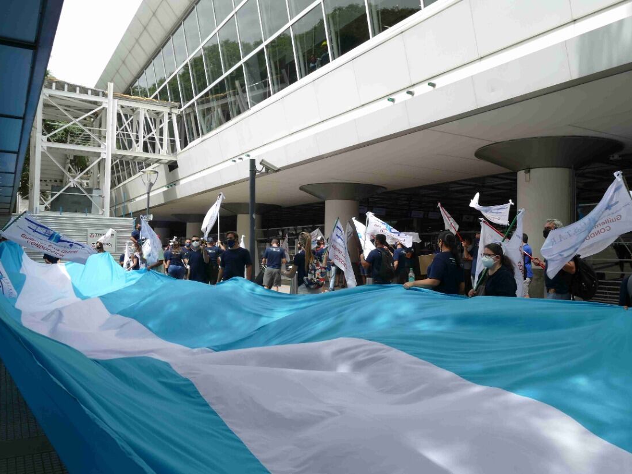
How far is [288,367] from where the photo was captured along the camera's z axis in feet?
13.9

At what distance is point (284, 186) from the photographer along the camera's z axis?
983 inches

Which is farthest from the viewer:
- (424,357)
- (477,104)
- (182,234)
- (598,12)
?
(182,234)

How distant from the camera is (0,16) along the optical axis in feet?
17.8

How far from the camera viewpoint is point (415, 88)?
13405 millimetres

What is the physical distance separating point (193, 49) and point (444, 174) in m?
13.7

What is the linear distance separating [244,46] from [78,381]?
2011 cm

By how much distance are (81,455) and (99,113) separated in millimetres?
36373

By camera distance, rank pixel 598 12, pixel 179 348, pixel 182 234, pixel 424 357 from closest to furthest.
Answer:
pixel 424 357 < pixel 179 348 < pixel 598 12 < pixel 182 234

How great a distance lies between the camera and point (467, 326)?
4.66m

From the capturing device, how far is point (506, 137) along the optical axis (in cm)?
1416

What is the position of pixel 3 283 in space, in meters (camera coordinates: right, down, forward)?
(-4.57, 0.68, 8.21)

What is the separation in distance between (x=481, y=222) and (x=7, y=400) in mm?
6360

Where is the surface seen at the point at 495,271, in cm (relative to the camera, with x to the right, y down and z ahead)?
(204, 39, 617)

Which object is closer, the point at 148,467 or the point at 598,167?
the point at 148,467

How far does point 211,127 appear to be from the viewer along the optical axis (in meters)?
25.4

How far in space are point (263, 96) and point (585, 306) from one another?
1729 cm

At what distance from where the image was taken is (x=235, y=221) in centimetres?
4923

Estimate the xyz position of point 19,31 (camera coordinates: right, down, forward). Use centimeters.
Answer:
(-308, -214, 584)

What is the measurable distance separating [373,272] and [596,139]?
731 centimetres

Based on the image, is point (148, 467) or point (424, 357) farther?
point (424, 357)

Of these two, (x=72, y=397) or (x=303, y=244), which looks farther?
(x=303, y=244)

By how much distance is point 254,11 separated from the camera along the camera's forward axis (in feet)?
65.4
